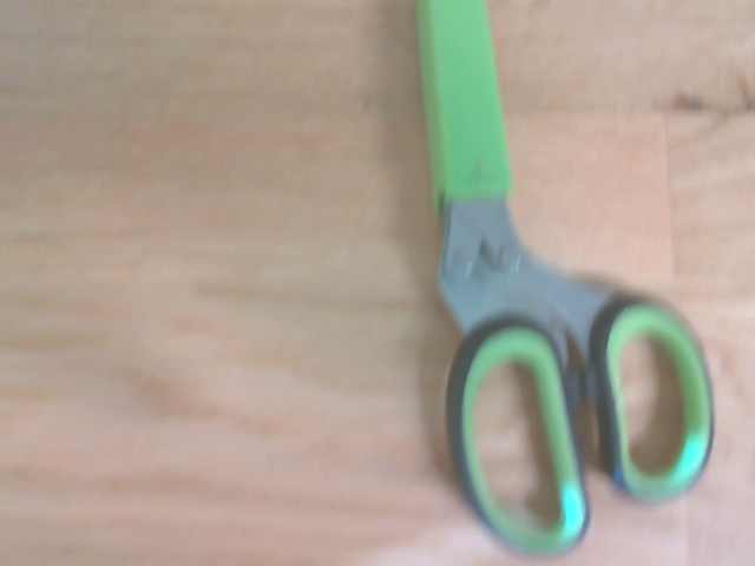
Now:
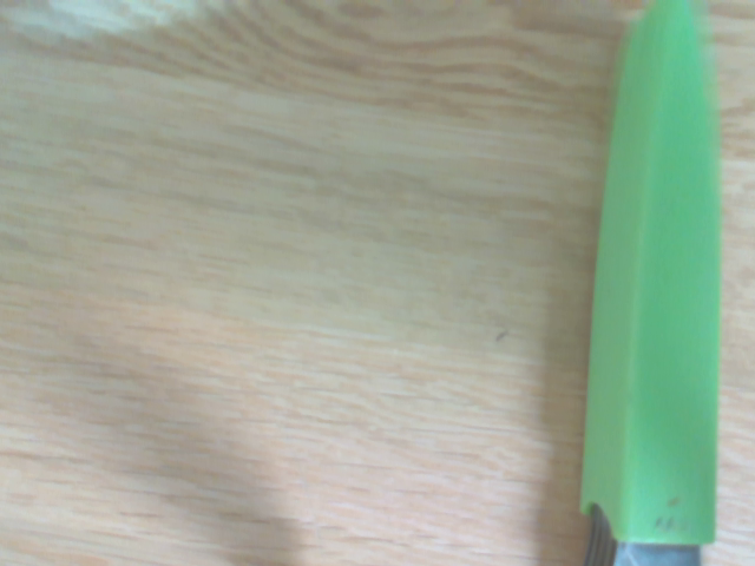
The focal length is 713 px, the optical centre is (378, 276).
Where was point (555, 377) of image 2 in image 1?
[407, 128]
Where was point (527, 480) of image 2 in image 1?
[396, 204]
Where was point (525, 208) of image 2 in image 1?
[369, 14]
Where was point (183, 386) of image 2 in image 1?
[143, 172]
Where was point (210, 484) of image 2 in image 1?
[173, 237]
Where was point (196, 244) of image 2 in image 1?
[137, 72]
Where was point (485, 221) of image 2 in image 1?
[342, 27]
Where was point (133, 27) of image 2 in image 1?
out of view
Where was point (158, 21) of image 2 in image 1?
out of view
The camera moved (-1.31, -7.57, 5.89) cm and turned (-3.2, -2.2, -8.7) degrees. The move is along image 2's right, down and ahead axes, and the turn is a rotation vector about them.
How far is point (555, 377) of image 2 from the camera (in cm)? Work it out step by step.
Same point in image 1: (407, 128)
Lens distortion: small
Without the rotation = (407, 128) rotated by (3.2, 2.2, 8.7) degrees = (460, 94)
Parallax in y = 94 - 377 = -283 px
Pixels from centre = 94 - 276 = -182 px
Depth = (focal length · move down - pixels from centre · move ahead) / parallax = (713 · (-7.57) - (-182) · 5.89) / (-283) = (-5397.41 - (-1071.98)) / (-283) = -4325.43 / (-283) = 15.3 cm
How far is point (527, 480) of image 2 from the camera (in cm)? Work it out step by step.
Same point in image 1: (396, 204)
Lens distortion: small
Without the rotation = (396, 204) rotated by (3.2, 2.2, 8.7) degrees = (437, 169)
Parallax in y = 169 - 480 = -311 px
Pixels from centre = 169 - 276 = -107 px
Depth = (focal length · move down - pixels from centre · move ahead) / parallax = (713 · (-7.57) - (-107) · 5.89) / (-311) = (-5397.41 - (-630.23)) / (-311) = -4767.18 / (-311) = 15.3 cm
